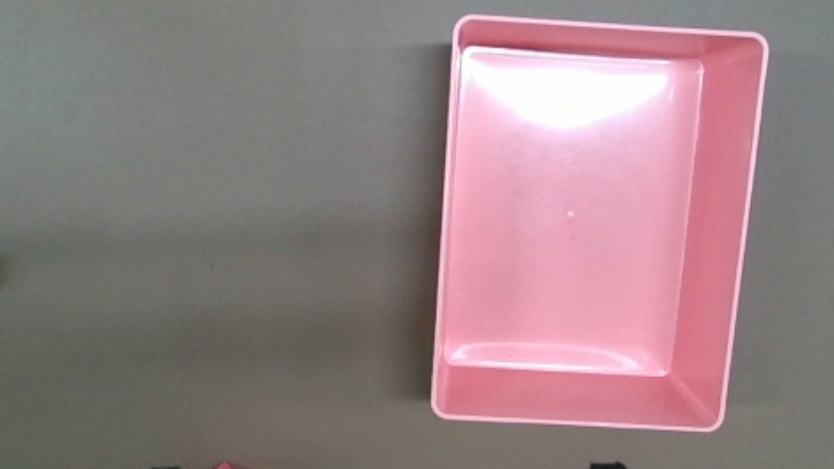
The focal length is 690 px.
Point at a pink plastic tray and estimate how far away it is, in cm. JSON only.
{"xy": [600, 158], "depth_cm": 63.4}
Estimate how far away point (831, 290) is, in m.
0.650
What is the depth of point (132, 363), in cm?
66.8
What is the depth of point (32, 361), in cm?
66.9
